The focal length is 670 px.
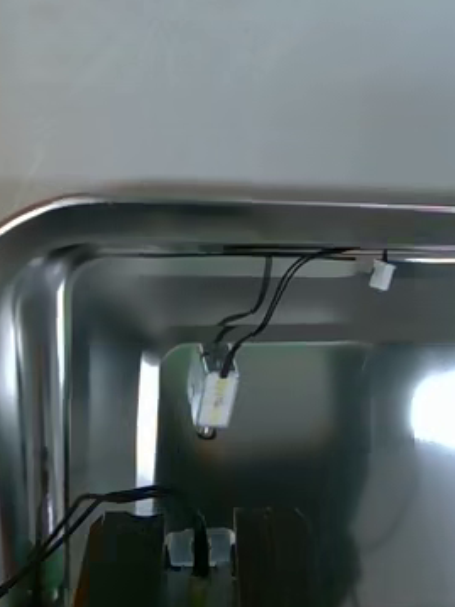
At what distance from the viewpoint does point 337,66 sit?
179mm

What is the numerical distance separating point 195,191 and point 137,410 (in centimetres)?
7.6

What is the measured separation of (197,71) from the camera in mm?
174

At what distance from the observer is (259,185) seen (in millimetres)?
192

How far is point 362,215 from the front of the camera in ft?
0.55

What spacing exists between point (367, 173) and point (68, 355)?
0.11m

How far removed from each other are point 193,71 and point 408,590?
0.22m

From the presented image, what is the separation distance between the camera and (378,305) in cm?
21.7

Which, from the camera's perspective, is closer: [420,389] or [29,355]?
[29,355]

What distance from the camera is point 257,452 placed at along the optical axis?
237mm

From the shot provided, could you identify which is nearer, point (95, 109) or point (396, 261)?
point (95, 109)

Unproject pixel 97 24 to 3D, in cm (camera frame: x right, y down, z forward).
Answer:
(-3.4, -7.2, 16.4)

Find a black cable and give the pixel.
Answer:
(29,562)

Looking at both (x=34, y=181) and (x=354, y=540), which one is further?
(x=354, y=540)

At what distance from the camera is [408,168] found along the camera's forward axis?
19.7 cm

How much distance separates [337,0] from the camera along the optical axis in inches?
6.72

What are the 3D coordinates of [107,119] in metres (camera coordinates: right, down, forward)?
(-0.033, -0.050, 0.176)

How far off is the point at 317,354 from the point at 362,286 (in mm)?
27
